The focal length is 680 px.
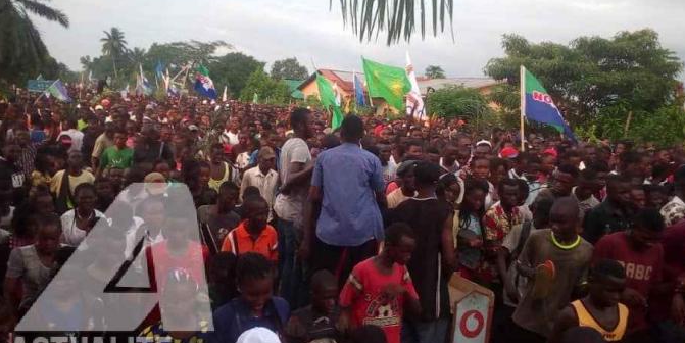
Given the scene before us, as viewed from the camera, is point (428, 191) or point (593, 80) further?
point (593, 80)

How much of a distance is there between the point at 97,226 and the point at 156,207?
1.39ft

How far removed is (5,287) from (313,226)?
1917 millimetres

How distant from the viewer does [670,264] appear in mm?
4561

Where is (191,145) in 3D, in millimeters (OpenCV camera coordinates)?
(-2082, -359, 9332)

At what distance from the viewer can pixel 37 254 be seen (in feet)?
13.2

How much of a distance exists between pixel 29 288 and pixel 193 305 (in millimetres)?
948

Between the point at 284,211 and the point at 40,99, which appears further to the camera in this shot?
the point at 40,99

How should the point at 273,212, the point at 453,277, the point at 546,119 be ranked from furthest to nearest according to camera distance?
the point at 546,119
the point at 273,212
the point at 453,277

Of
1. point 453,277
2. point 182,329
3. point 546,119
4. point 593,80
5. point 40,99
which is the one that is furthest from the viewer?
point 593,80

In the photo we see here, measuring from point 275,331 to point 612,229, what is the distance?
278 cm

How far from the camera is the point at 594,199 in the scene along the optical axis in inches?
226

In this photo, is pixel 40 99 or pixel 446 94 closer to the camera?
pixel 40 99

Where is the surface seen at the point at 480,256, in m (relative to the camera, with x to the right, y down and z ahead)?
(1.00, 0.62, 4.93)

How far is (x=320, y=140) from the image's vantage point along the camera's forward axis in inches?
336

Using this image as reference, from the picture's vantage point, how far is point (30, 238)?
4425mm

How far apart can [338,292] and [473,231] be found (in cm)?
119

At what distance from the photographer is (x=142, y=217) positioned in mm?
4805

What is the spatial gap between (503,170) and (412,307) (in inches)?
123

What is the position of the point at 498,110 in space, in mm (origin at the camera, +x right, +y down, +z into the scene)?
(6619, -2575, 28724)

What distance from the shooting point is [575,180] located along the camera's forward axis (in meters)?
5.73

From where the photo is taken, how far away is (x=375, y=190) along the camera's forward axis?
178 inches

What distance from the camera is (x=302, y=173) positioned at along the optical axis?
4.99m
